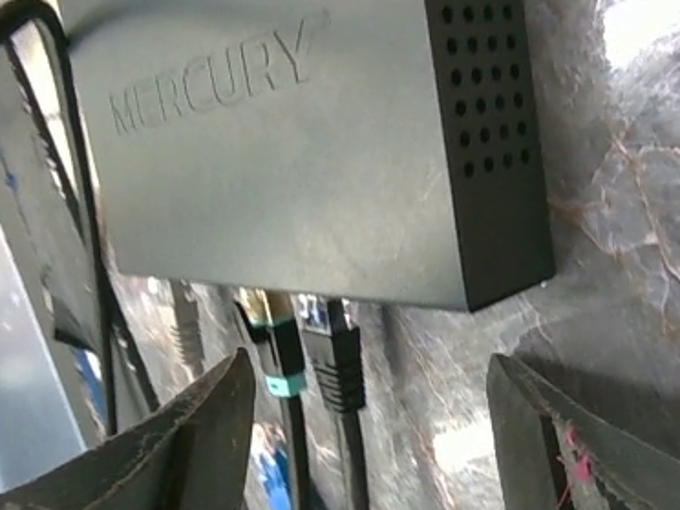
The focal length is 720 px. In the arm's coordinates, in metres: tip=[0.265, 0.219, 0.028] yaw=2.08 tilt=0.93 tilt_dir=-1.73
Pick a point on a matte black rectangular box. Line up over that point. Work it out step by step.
Matte black rectangular box: pixel (306, 77)
Going straight down, the gripper lands at: (448, 341)
Error right in the picture ~ -0.014 m
Error up in the picture ~ 0.059 m
Picture right, in the arm's axes = (cos(yaw), sin(yaw)) = (cos(2.08), sin(2.08)) = (-0.487, 0.873)
Picture up, in the arm's axes = (-sin(yaw), cos(yaw)) = (-0.873, -0.487)
Move = error right * picture right + error up * picture up = -0.014 * (-0.487, 0.873) + 0.059 * (-0.873, -0.487) = (-0.045, -0.041) m
Goal = tip + move = (0.265, 0.219) + (-0.045, -0.041) = (0.220, 0.178) m
Distance to move = sqrt((-0.045)**2 + (-0.041)**2) = 0.061 m
Lined up before the move (within 0.02 m)? 0.061 >= 0.02, so no
